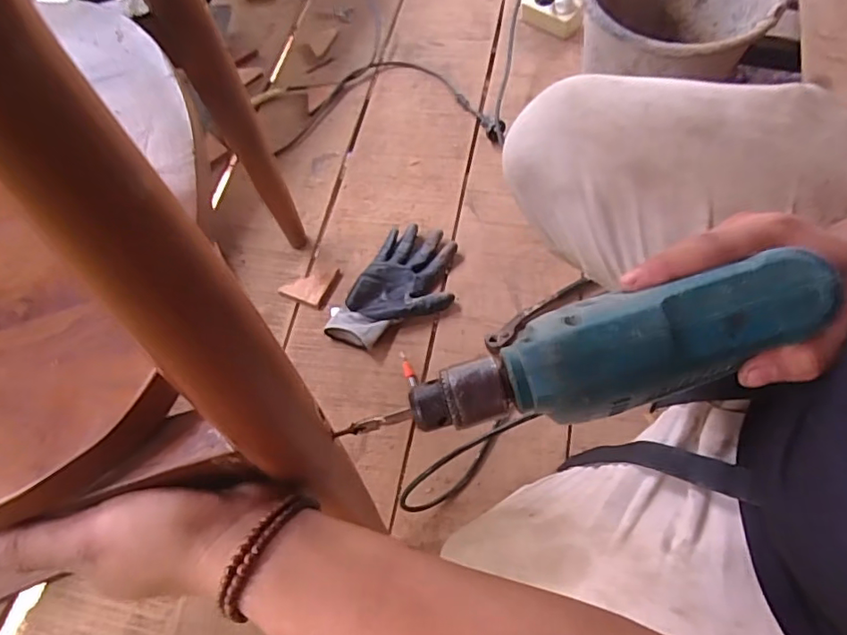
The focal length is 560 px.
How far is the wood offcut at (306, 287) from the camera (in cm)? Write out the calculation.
Endpoints: (279, 288), (335, 288)
Physical size ≈ 8.4 cm
Size in pixels = 335 - 279 = 56 px
Distance from the camera = focal length × physical size / size in pixels = 560 × 8.4 / 56 = 84.0 cm
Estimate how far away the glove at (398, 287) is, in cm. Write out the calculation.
Endpoints: (441, 230), (351, 346)
Physical size ≈ 21.1 cm
Size in pixels = √((441 - 351)² + (346 - 230)²) = 147 px
Distance from the camera = focal length × physical size / size in pixels = 560 × 21.1 / 147 = 80.4 cm
